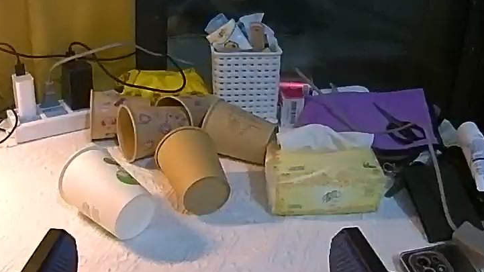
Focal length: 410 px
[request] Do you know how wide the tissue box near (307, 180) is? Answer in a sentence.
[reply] The width of the tissue box near (307, 180) is 2.6 inches.
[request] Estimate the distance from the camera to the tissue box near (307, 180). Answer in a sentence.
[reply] The picture puts the tissue box near (307, 180) at a depth of 16.1 inches.
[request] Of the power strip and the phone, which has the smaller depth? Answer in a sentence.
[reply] In the comparison between the power strip and the phone, the closer to the camera is the phone.
